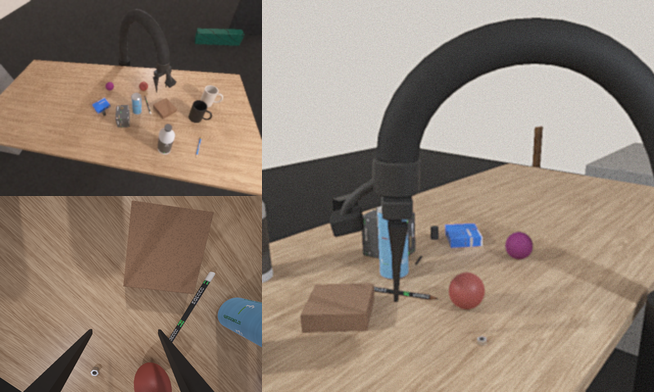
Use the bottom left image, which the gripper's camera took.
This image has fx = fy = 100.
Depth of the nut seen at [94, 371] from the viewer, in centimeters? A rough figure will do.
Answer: 19 centimeters
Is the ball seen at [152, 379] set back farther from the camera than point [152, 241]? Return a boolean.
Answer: True
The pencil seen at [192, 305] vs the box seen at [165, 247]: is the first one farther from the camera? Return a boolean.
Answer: True
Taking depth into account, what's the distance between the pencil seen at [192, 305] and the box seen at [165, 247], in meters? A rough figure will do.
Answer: 0.10 meters
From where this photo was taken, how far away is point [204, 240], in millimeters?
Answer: 120 millimeters
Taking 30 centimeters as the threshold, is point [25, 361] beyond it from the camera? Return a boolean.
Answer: False
